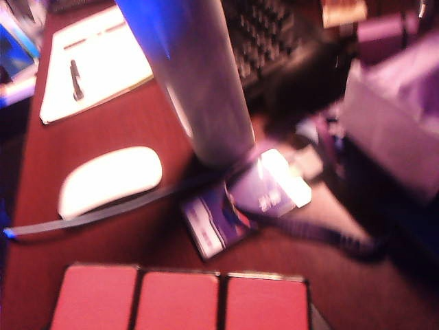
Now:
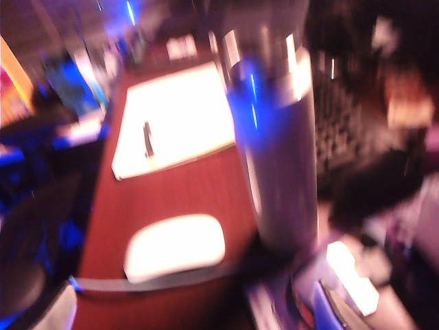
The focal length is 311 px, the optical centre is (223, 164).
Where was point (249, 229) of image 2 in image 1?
[186, 151]
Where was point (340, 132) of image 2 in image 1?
[273, 39]
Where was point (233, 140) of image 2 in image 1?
hidden
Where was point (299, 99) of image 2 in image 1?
out of view
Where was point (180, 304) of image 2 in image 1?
[117, 232]
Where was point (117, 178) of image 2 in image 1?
[45, 122]
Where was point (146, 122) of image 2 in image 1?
[72, 61]
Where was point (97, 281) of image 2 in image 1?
[30, 226]
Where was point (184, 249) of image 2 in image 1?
[118, 179]
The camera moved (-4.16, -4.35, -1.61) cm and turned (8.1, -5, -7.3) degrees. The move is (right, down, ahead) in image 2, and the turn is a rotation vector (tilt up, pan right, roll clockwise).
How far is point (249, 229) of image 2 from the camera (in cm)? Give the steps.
In image 1: (186, 151)
Lens distortion: small
Corrected for the turn = (186, 151) rotated by (-8.1, 5, 7.3) degrees = (212, 192)
Disparity in x = 212 - 249 = -37 px
Pixels from centre = 212 - 223 = -11 px
Depth = (focal length × move right - pixels from centre × move ahead) / disparity = (311 × (-4.16) - (-11) × (-1.61)) / (-37) = (-1293.76 - 17.71) / (-37) = -1311.47 / (-37) = 35.4 cm
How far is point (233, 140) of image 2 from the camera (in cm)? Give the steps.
In image 1: hidden, so can't triangulate
Depth by eye ≈ 48.6 cm
